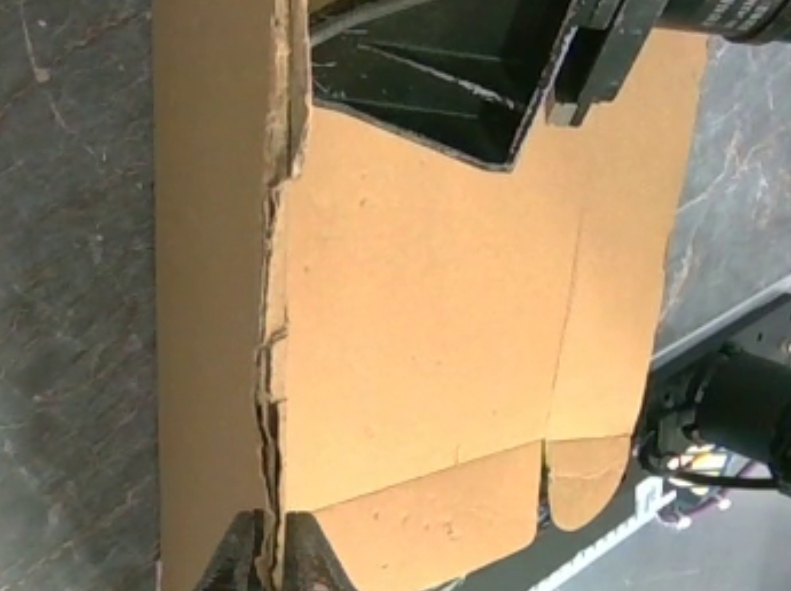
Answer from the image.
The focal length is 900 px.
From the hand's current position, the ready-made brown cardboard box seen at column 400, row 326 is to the right.
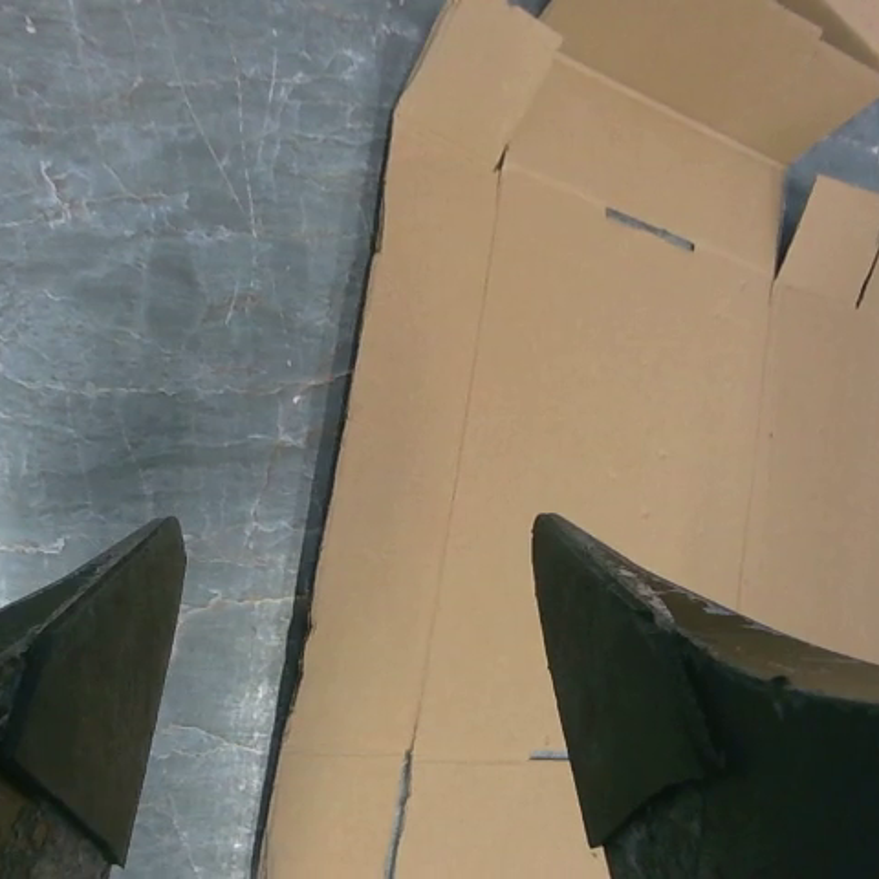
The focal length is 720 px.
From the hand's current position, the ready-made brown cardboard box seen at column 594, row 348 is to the right.
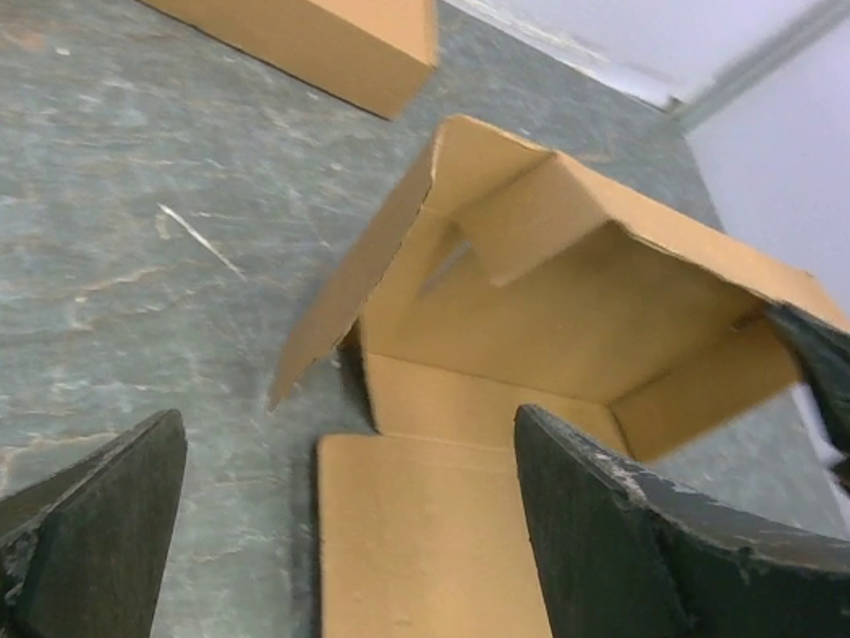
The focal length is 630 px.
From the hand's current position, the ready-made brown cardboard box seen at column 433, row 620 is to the right.
